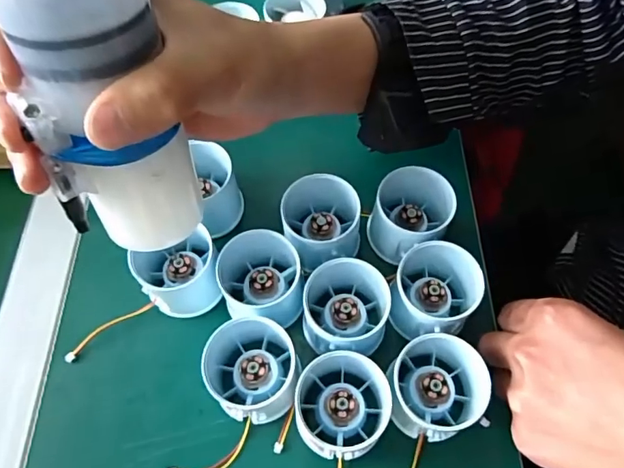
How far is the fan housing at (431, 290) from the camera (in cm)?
31.3
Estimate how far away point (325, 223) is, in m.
0.311
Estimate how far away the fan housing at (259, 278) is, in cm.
31.8
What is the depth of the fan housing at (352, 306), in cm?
30.7
